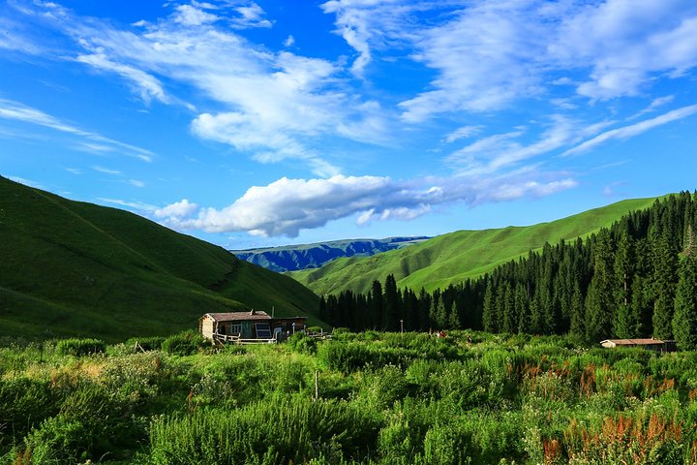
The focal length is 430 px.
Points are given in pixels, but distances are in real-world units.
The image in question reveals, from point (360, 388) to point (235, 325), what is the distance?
4363cm

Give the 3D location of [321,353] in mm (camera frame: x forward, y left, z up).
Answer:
(18031, 1127, -5104)

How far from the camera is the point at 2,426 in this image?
338 inches

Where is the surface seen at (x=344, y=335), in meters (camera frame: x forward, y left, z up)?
(35.09, 0.36, -8.50)

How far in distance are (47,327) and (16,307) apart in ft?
22.6

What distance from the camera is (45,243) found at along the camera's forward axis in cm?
7381

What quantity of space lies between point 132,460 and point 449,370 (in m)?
9.62

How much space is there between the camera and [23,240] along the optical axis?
71438mm

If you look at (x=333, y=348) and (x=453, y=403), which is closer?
(x=453, y=403)

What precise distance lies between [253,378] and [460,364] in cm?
744

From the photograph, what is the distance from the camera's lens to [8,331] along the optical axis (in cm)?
4162

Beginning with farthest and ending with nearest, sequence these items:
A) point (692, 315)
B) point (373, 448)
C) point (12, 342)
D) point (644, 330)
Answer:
point (644, 330), point (692, 315), point (12, 342), point (373, 448)

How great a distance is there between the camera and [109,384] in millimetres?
12164

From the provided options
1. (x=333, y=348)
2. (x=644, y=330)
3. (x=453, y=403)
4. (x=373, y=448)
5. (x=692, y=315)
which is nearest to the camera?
(x=373, y=448)

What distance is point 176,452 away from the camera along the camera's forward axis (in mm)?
6789

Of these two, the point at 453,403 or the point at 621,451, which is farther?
the point at 453,403

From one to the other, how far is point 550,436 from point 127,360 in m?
14.4

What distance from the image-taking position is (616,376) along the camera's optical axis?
1466 cm

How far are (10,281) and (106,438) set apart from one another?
67.9 m

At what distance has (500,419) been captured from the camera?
33.7 feet

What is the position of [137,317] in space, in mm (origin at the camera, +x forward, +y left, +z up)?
(63469, 31385, -12626)

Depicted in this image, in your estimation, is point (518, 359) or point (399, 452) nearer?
point (399, 452)

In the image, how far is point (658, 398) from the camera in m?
12.4
